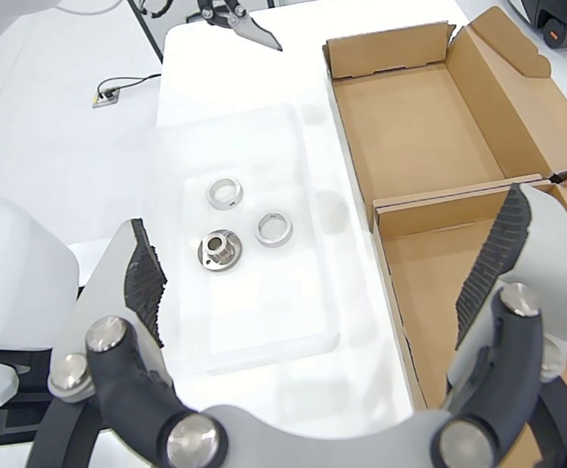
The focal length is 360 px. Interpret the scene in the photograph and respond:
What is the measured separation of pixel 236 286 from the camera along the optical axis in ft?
1.529

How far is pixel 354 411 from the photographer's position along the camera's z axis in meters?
0.380

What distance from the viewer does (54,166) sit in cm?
157.1

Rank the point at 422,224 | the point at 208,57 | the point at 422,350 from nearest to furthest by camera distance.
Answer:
the point at 422,350
the point at 422,224
the point at 208,57

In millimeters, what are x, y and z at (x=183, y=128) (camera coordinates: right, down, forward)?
(-165, -170, 602)

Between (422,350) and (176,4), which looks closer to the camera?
(422,350)

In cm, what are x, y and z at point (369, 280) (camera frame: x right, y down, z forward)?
(9.9, 5.7, 43.5)

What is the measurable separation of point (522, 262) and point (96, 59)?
7.276 ft

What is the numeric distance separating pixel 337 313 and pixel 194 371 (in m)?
0.168

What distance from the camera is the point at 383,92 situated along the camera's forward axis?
566 millimetres

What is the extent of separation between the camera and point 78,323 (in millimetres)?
94

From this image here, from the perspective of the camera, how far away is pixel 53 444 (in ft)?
0.263

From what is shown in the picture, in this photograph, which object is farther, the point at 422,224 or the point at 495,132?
the point at 495,132

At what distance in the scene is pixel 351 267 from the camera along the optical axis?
446mm

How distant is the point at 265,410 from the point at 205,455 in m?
0.369

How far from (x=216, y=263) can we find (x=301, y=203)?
0.133 m

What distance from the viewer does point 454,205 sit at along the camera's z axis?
1.303 feet

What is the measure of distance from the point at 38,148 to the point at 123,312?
187.1 cm

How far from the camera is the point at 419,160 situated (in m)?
0.493

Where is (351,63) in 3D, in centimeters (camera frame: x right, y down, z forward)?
(10.5, -28.1, 57.2)

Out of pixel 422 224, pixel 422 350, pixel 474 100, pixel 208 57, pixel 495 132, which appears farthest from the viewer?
pixel 208 57

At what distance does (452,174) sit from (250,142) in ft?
1.003

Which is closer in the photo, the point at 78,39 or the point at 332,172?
the point at 332,172
